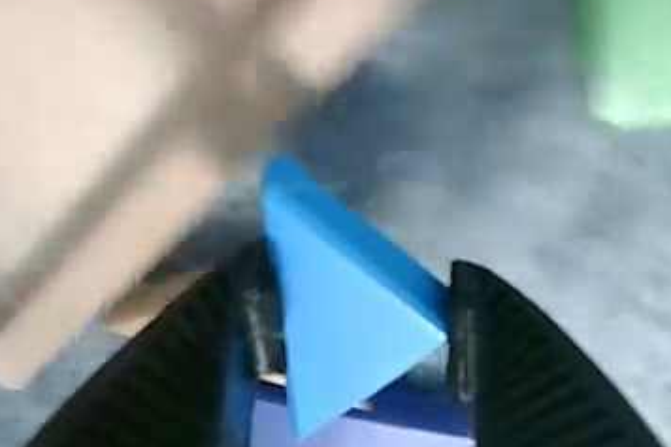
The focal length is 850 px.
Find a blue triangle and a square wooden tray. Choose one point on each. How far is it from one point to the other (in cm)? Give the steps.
Blue triangle: pixel (362, 304), depth ≈ 11.2 cm
Square wooden tray: pixel (110, 82), depth ≈ 12.5 cm
Gap across the image ≈ 4.8 cm
Depth gap = 12.5 - 11.2 = 1.3 cm
Distance = √(gap across the image² + depth gap²) = √(4.8² + 1.3²) = 5.0 cm
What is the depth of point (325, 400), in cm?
12.3
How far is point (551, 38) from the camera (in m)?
0.117
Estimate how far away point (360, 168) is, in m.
0.132
